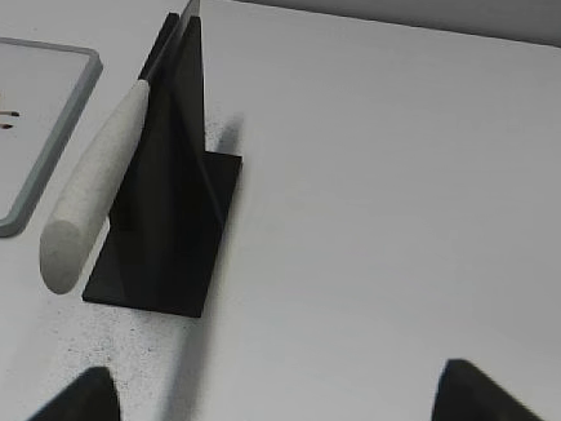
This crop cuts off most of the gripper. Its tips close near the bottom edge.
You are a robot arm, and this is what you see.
> Do I correct left or right to get aligned with the knife @ <85, 199>? Reply in plain English.
From the hand's current position, the knife @ <85, 199> is to the left.
> how much further forward from the gripper tips to the knife @ <85, 199>
Reply in plain English.
Along the gripper's pointing direction, the knife @ <85, 199> lies ahead of the fingertips by 15.8 centimetres.
